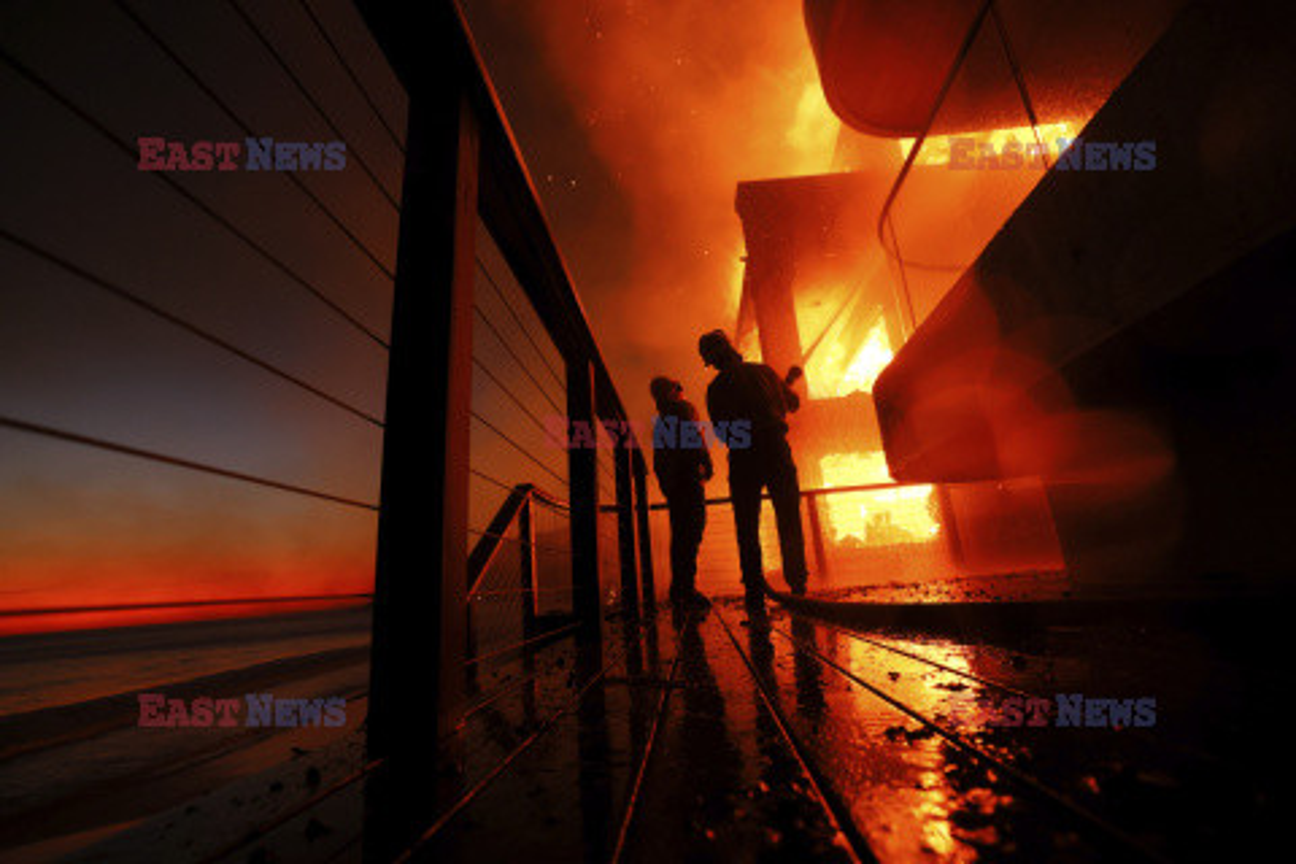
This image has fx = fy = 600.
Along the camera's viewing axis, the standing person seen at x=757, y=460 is three hundred fifty-four centimetres out.
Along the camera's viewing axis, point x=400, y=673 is one hundred fifty-two centimetres out.
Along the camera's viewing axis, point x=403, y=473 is one hundred fifty-six centimetres out.
